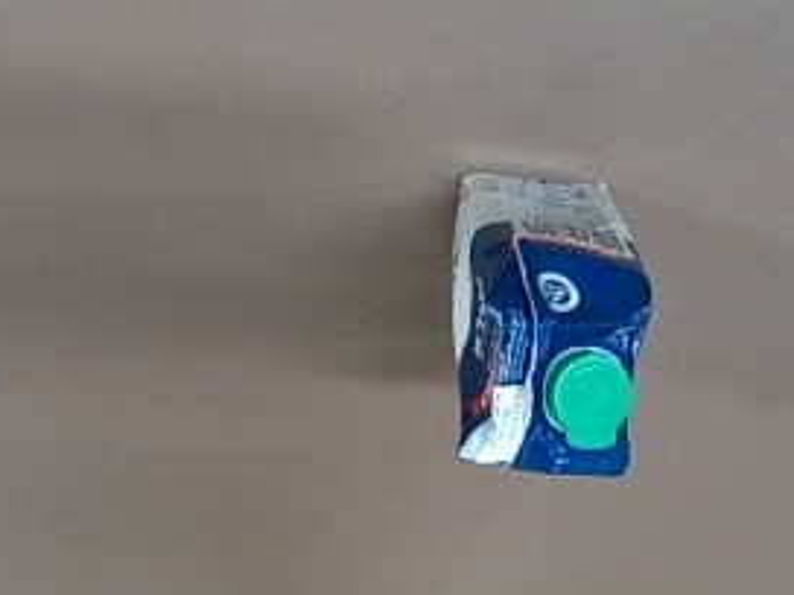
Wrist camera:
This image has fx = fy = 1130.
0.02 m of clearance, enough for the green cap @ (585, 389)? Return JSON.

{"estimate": false}

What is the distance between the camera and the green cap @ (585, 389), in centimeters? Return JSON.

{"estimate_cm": 41.6}

